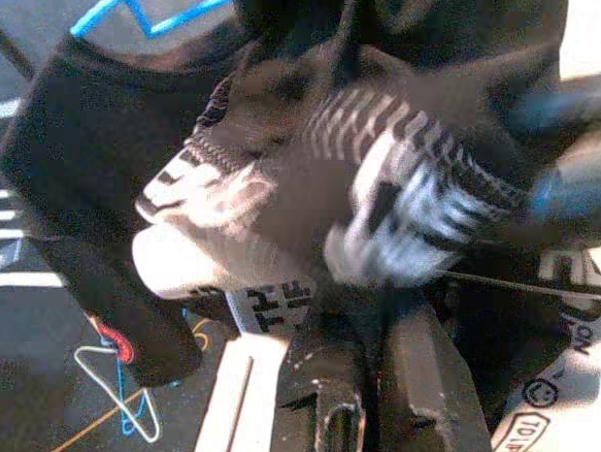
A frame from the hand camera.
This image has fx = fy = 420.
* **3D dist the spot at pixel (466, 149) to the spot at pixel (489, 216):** 1.1 centimetres
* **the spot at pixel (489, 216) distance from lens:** 6.4 centimetres
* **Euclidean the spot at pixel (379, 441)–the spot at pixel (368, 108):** 5.0 centimetres
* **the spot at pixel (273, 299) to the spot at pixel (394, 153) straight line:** 6.5 centimetres
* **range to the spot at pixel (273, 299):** 11.3 centimetres
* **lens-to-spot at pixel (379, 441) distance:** 6.3 centimetres
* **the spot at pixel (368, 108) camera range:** 6.3 centimetres
